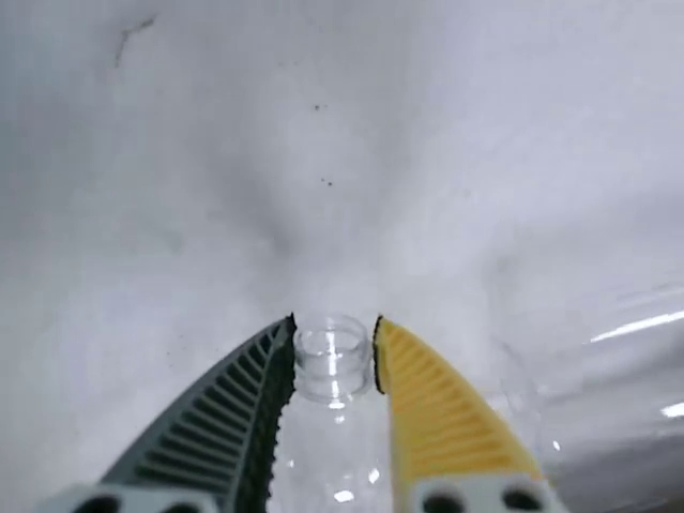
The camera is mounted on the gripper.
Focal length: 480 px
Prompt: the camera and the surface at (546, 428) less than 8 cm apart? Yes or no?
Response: no

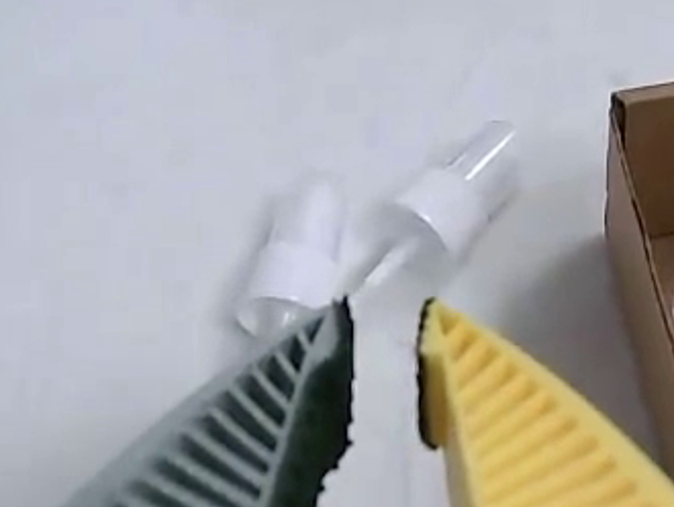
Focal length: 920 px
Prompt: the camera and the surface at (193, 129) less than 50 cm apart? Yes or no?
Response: yes

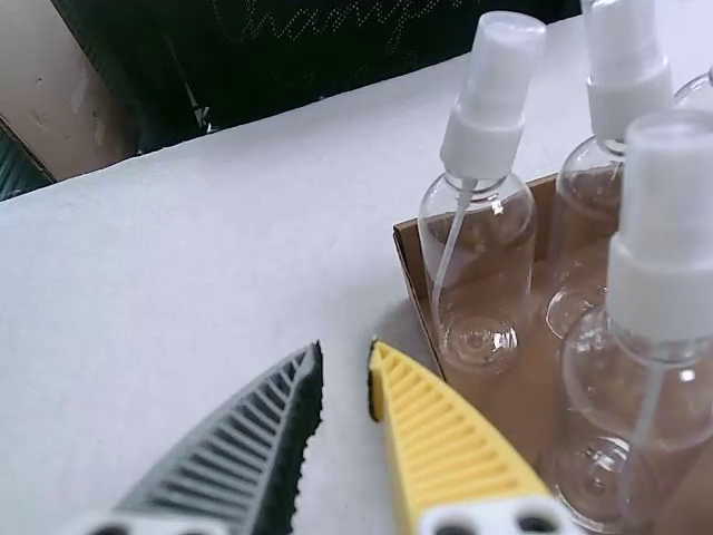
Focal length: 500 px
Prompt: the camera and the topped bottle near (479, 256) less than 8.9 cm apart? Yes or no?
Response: no

